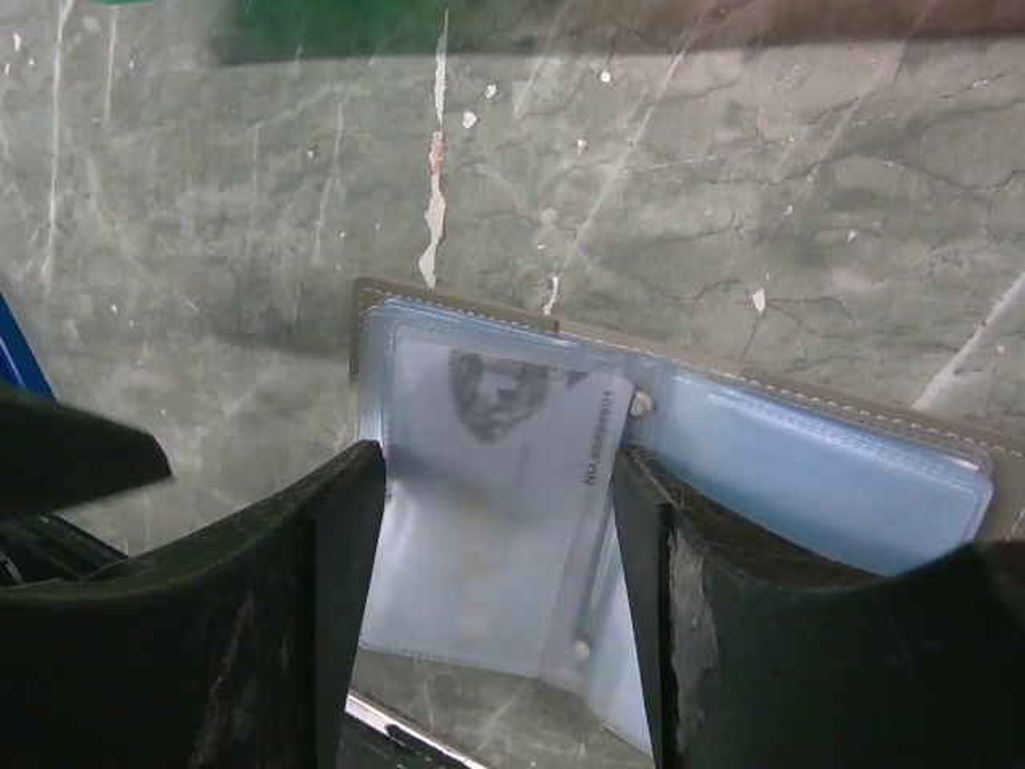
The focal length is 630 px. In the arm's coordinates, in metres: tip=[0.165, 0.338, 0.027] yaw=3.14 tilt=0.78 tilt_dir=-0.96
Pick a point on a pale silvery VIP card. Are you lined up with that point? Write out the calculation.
Pale silvery VIP card: at (500, 444)
Going straight down, the gripper lands at: (511, 451)
Gap right in the picture ≈ -0.001 m
Gap up in the picture ≈ 0.002 m
Picture right, in the arm's axes = (cos(yaw), sin(yaw)) = (cos(3.14), sin(3.14)) = (-1.000, 0.002)
Picture up, in the arm's axes = (-sin(yaw), cos(yaw)) = (-0.002, -1.000)
Move = gap right × picture right + gap up × picture up = -0.001 × (-1.000, 0.002) + 0.002 × (-0.002, -1.000) = (0.001, -0.002) m
Goal = tip + move = (0.165, 0.338) + (0.001, -0.002) = (0.166, 0.336) m
Length of the move = √(0.001² + (-0.002)²) = 0.002 m
Lined up (within 0.02 m)? 0.002 < 0.02, so yes
